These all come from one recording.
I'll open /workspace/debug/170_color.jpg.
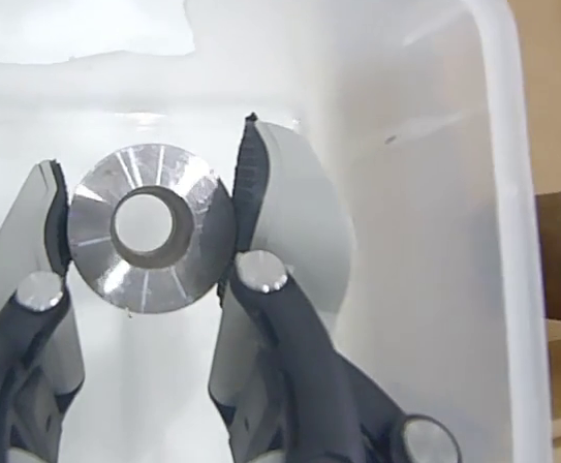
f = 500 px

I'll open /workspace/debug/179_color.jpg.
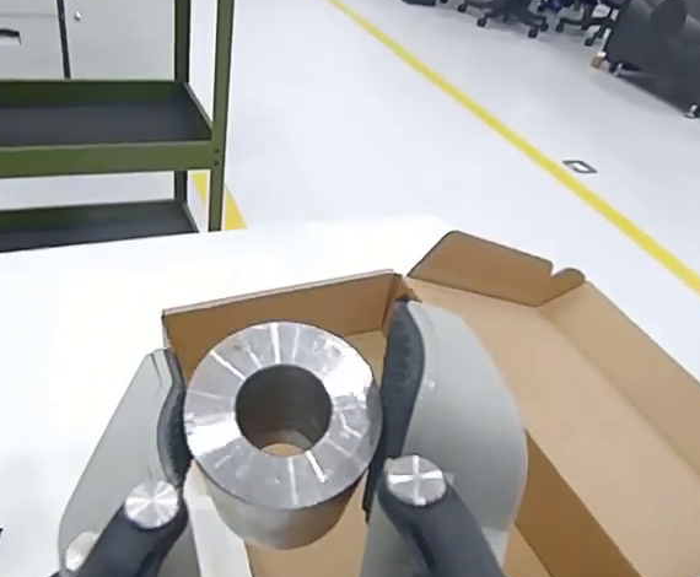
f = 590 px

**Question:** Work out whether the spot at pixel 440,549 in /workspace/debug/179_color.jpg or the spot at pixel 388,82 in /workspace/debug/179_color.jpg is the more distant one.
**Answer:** the spot at pixel 388,82 in /workspace/debug/179_color.jpg

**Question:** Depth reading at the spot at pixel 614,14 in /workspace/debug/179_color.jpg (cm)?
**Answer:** 416.6 centimetres

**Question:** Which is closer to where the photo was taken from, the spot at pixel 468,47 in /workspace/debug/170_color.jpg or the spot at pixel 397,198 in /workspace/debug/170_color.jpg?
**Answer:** the spot at pixel 468,47 in /workspace/debug/170_color.jpg

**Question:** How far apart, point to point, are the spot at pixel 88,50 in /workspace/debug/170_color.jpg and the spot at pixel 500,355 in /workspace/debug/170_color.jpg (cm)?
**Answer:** 14.2 centimetres

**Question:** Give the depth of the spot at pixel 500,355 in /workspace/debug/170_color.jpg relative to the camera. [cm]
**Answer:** 13.8 centimetres

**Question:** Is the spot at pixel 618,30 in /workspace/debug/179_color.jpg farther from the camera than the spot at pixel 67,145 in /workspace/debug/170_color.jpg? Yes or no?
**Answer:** yes

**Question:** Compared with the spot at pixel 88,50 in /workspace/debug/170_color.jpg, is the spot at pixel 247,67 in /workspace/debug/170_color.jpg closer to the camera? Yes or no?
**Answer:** no

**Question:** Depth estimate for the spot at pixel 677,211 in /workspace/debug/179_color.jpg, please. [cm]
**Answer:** 230.7 centimetres

